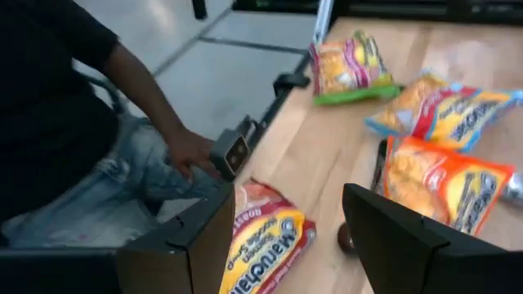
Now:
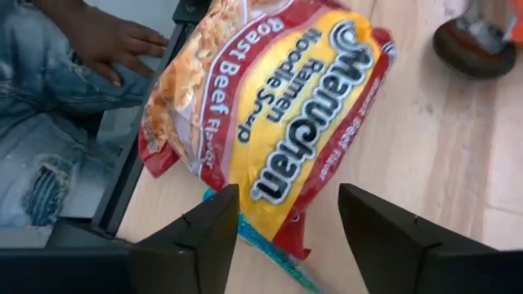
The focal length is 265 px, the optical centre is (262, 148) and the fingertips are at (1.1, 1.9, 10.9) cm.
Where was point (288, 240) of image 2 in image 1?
out of view
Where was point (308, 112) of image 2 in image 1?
[261, 260]
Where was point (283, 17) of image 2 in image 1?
[262, 209]
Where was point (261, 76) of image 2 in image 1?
[245, 238]
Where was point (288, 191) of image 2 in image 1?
out of view
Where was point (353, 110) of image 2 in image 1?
[284, 263]
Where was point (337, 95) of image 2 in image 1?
[277, 254]
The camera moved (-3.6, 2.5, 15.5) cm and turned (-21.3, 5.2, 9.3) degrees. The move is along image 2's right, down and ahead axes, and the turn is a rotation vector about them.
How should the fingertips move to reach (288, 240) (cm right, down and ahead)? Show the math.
In image 1: out of view, so can't triangulate
Depth by eye: about 11.4 cm
Right of the camera = (x - centre x) * depth / focal length = (288 - 262) * 11.4 / 265 = 1.1 cm
Down from the camera = (y - centre y) * depth / focal length = (240 - 148) * 11.4 / 265 = 4.0 cm
Offset = (right, down, depth) - fingertips = (1.1, 4.0, 11.4) - (1.1, 1.9, 10.9) = (0.0, 2.1, 0.5) cm
Between the fingers? no
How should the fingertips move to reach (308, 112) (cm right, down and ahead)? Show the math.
In image 1: (261, 260)
Lens distortion: small
Without the rotation = (261, 260) rotated by (21.3, -5.2, -9.3) degrees = (247, 157)
Shift in x = 247 - 308 = -61 px
Pixels from centre = 247 - 262 = -15 px
Depth = (focal length * move right - pixels from centre * move ahead) / shift = (265 * (-3.6) - (-15) * 15.5) / (-61) = (-954 - (-232.5)) / (-61) = -721.5 / (-61) = 11.8 cm
Right of the camera = (x - centre x) * depth / focal length = (308 - 262) * 11.8 / 265 = 2.0 cm
Down from the camera = (y - centre y) * depth / focal length = (112 - 148) * 11.8 / 265 = -1.6 cm
Offset = (right, down, depth) - fingertips = (2.0, -1.6, 11.8) - (1.1, 1.9, 10.9) = (0.9, -3.5, 0.9) cm
Between the fingers? no
